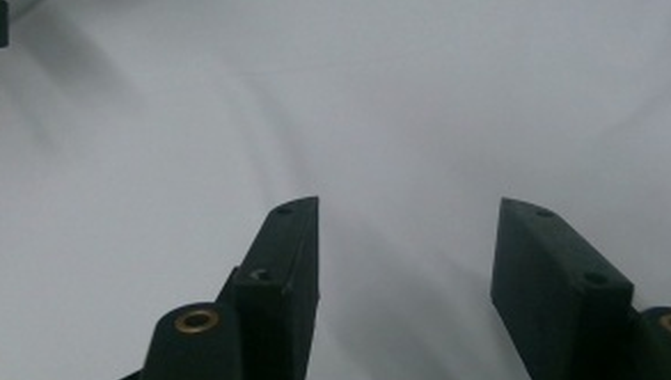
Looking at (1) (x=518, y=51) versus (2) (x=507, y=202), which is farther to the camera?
(1) (x=518, y=51)

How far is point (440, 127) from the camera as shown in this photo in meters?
0.146

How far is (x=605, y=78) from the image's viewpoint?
13.6cm

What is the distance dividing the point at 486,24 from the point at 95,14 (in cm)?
17.3

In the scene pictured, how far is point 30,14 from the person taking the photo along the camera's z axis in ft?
0.805

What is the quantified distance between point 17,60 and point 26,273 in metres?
0.113

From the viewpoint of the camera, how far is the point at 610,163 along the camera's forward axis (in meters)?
0.125

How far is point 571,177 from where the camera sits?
12.6 centimetres

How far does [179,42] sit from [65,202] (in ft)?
0.246

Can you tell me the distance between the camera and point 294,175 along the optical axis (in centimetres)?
15.4

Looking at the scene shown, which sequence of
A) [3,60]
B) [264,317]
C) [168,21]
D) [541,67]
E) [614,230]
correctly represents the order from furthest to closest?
[3,60], [168,21], [541,67], [614,230], [264,317]

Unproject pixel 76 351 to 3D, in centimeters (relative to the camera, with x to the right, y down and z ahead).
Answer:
(-7.5, 4.7, 14.8)

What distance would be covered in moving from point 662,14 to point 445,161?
0.253 ft

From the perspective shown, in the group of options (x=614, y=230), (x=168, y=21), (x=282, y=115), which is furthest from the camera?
(x=168, y=21)

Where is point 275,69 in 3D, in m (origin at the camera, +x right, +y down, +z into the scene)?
(-0.021, -0.042, 0.178)

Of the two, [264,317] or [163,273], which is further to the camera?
[163,273]

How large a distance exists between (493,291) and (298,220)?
0.170 ft

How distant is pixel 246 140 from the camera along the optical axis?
0.545 ft

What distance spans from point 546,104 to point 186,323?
0.376 feet

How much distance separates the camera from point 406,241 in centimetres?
13.2

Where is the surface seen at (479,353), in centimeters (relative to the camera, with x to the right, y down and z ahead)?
(3.4, 3.8, 11.3)

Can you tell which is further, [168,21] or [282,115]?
[168,21]

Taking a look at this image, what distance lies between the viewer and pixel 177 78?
0.191 m
